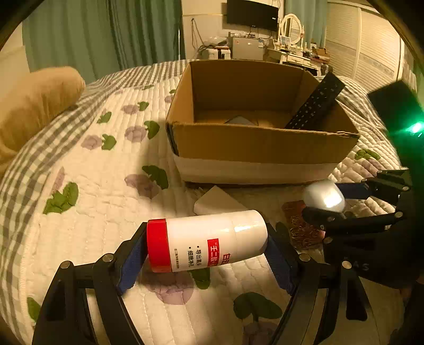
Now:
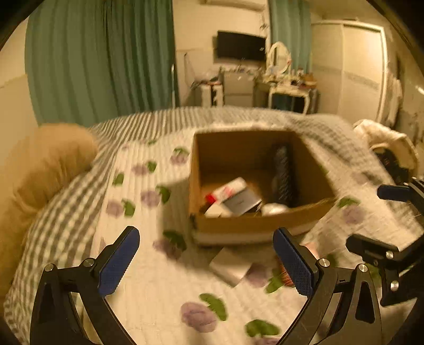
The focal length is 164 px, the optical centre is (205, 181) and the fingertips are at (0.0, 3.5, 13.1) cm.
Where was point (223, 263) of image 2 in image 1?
[213, 206]
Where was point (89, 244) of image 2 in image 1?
[49, 173]
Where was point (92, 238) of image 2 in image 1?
[54, 167]
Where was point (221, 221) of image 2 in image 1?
[209, 133]
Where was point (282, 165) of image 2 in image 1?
[294, 102]
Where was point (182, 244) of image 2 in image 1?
[163, 182]
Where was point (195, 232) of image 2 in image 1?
[175, 157]
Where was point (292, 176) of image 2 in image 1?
[305, 116]
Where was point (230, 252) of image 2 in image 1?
[222, 191]
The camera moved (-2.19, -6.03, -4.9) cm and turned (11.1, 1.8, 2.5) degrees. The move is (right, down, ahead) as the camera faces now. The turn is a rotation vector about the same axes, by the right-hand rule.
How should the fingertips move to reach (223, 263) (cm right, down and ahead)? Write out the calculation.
In image 1: (213, 206)
Lens distortion: too large to triangulate
Depth by eye ≈ 21.9 cm
Right of the camera ≈ 2.6 cm
Down from the camera ≈ 12.0 cm
From the fingertips = (right, down, depth) - fingertips = (2.6, 12.0, 21.9) - (0.0, 3.5, 13.1) = (2.6, 8.5, 8.8) cm
If I closed now, would that point be between the fingertips? no
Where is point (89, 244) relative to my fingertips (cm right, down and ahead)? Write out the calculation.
In image 1: (49, 173)
Lens distortion: too large to triangulate
Depth by eye ≈ 16.0 cm
Right of the camera ≈ -14.9 cm
Down from the camera ≈ 8.0 cm
From the fingertips = (right, down, depth) - fingertips = (-14.9, 8.0, 16.0) - (0.0, 3.5, 13.1) = (-14.9, 4.5, 2.9) cm
If I closed now, would that point be between the fingertips? no
